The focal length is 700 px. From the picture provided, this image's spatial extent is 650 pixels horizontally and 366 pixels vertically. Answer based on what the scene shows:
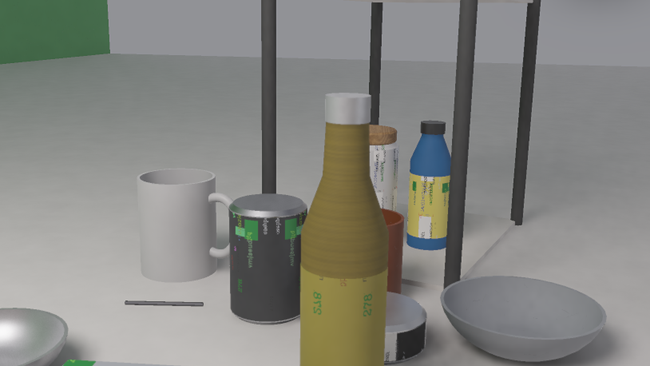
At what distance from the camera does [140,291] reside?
73.4cm

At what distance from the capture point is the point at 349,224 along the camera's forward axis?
0.454 metres

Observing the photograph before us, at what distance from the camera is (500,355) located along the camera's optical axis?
0.583 m

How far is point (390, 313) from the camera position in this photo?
1.975 ft

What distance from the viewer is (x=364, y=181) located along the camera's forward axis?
0.462 meters

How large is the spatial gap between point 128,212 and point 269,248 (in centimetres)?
45.8

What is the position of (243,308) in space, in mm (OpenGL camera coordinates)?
(-76, -118, -657)

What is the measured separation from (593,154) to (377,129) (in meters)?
0.860

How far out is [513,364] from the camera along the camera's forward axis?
59.1cm

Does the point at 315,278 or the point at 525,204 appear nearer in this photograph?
the point at 315,278

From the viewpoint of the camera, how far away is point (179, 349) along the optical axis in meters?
0.607

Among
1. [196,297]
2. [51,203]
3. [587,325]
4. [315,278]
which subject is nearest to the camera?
[315,278]

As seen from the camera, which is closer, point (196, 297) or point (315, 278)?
point (315, 278)

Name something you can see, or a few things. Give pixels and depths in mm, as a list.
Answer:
- mug [179,224]: 745 mm
- bowl [522,316]: 666 mm
- bottle [344,257]: 455 mm

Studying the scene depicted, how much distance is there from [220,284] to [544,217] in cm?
51.9

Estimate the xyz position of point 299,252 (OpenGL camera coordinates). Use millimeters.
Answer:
(-24, -64, -654)

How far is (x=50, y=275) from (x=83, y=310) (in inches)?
4.53

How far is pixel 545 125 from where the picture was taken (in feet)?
6.403
